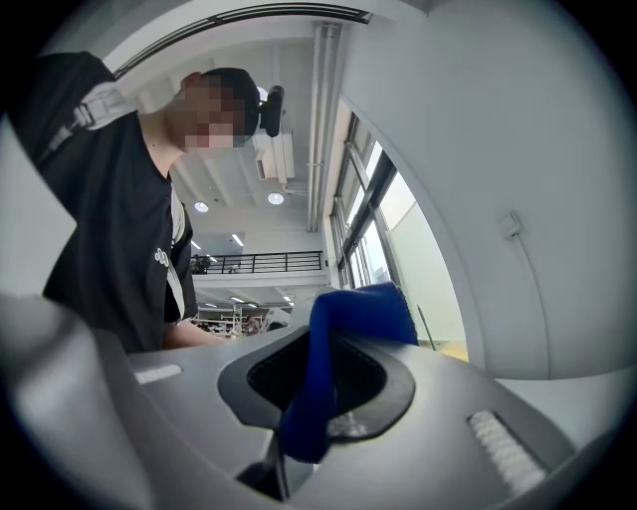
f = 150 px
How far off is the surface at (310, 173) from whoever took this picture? 396 cm
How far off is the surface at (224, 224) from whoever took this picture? 534 cm
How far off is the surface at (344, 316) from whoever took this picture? 10 cm
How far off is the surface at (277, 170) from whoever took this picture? 423 cm
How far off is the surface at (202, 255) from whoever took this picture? 510 cm
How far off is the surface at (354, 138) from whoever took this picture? 274 cm
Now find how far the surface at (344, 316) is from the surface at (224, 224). 661 cm
